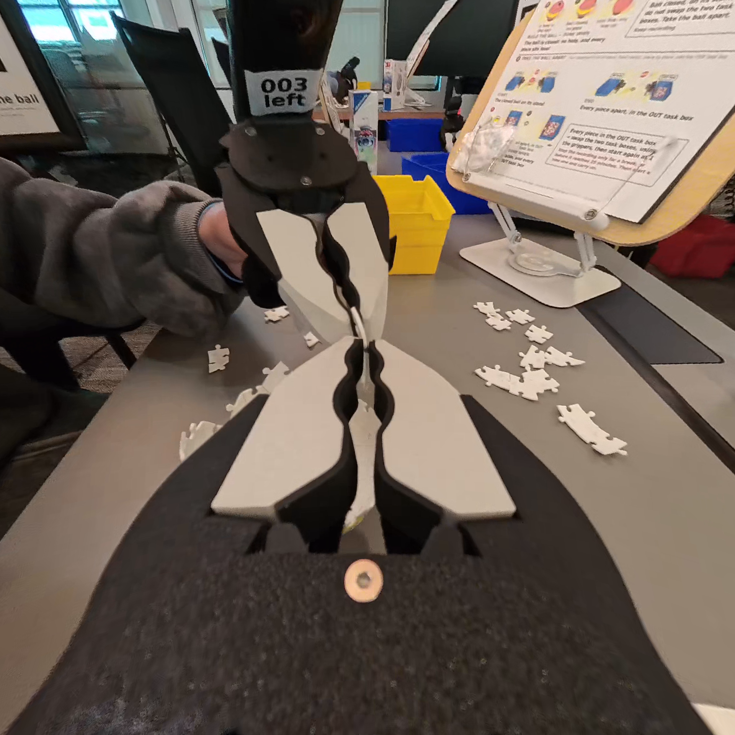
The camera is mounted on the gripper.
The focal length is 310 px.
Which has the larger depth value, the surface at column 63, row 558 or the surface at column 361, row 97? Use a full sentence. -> Of the surface at column 63, row 558 and the surface at column 361, row 97, the more remote from the camera is the surface at column 361, row 97.
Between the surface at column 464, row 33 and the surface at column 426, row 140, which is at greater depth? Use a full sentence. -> Between the surface at column 464, row 33 and the surface at column 426, row 140, the one lying at greater depth is the surface at column 464, row 33.
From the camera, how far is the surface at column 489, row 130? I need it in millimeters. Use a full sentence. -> The surface at column 489, row 130 appears at a camera distance of 439 millimetres.
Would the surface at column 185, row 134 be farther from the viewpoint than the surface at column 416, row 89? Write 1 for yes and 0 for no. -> 0
